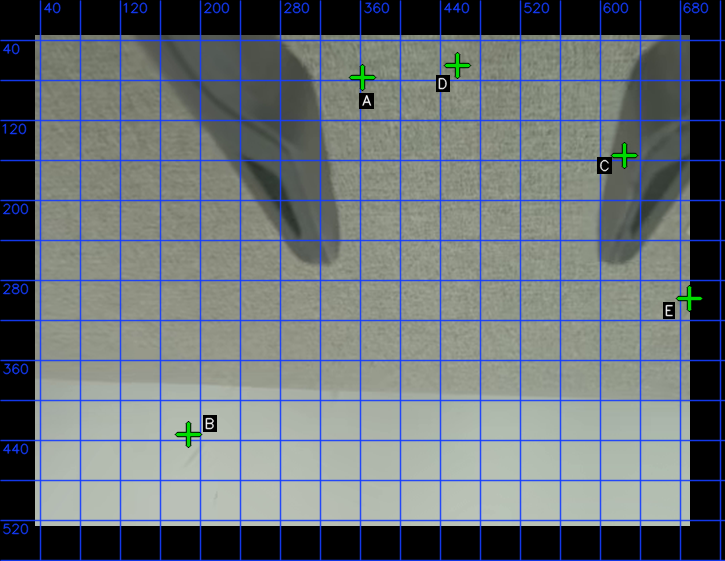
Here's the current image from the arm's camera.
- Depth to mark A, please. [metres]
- 0.211 m
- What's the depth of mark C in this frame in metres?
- 0.083 m
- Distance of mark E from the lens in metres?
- 0.268 m
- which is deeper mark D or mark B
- Mark B
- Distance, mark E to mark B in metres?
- 0.476 m
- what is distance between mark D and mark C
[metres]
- 0.126 m
